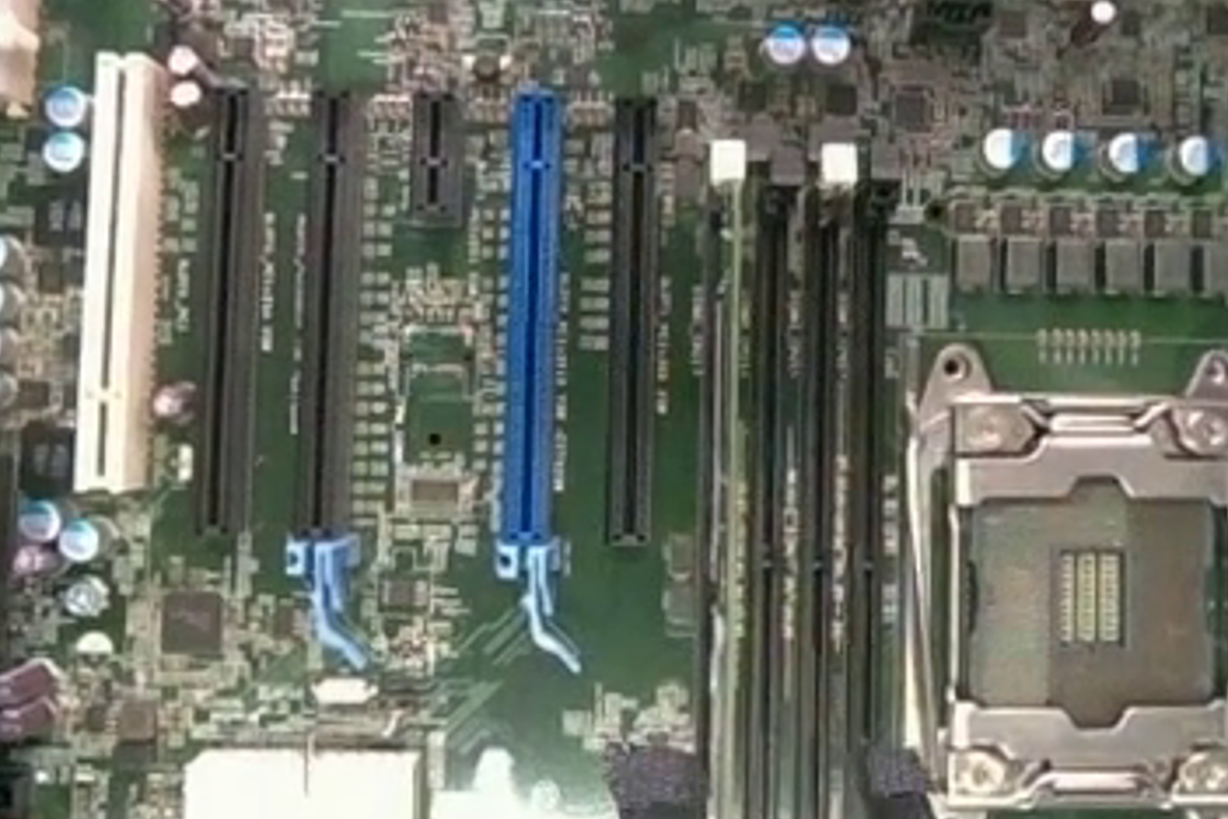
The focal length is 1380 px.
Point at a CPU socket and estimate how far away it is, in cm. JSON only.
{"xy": [1093, 649], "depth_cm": 28.4}
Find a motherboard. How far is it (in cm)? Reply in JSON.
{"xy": [540, 337], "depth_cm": 27.9}
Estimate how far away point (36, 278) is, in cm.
28.0
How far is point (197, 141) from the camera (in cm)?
28.5
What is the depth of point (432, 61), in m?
0.289
